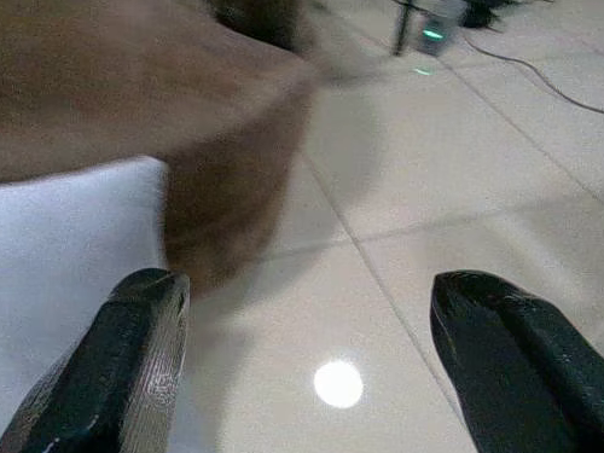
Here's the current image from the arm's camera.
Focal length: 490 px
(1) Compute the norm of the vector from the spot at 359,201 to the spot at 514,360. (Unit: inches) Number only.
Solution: 35.1
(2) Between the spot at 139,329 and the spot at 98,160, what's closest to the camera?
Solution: spot at 139,329
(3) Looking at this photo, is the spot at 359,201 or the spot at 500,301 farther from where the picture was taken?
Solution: spot at 359,201
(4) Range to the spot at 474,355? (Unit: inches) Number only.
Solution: 3.3
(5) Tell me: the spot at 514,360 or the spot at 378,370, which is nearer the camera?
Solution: spot at 514,360
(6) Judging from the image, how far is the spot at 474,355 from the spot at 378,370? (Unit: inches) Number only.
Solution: 25.5
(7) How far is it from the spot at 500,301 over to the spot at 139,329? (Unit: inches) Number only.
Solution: 2.2
